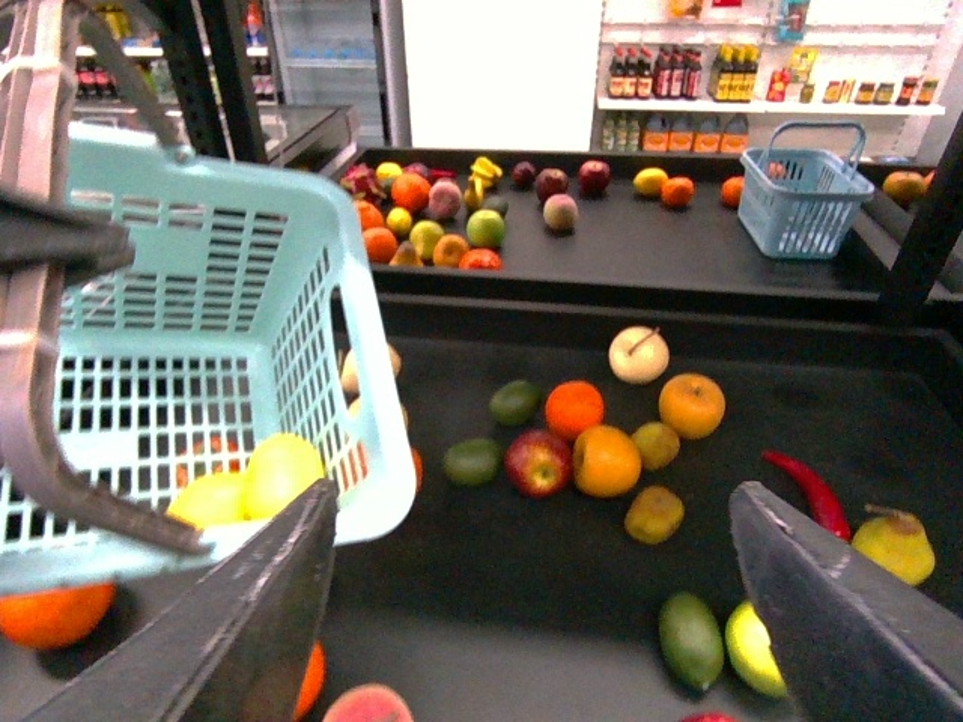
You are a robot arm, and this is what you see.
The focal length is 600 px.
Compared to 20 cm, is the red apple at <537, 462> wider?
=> No.
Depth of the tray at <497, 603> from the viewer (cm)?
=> 62.0 cm.
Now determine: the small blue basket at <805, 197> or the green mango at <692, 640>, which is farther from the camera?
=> The small blue basket.
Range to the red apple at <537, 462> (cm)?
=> 70.7 cm.
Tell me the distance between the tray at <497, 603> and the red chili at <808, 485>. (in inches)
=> 16.5 in.
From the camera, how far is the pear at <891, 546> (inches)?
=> 24.0 in.
